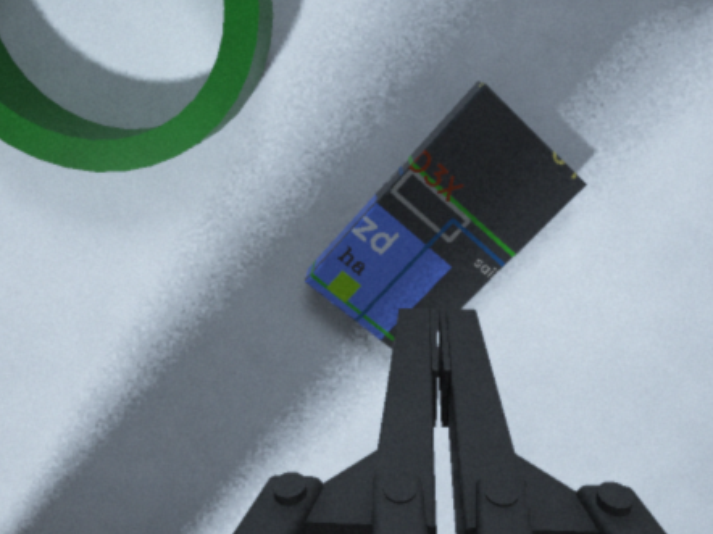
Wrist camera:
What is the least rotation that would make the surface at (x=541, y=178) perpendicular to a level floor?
90 degrees
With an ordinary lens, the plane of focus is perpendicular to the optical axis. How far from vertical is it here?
69 degrees
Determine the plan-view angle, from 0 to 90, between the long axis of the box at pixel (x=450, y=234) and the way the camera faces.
38 degrees
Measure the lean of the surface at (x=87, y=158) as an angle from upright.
90 degrees
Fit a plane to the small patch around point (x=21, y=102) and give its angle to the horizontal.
90 degrees
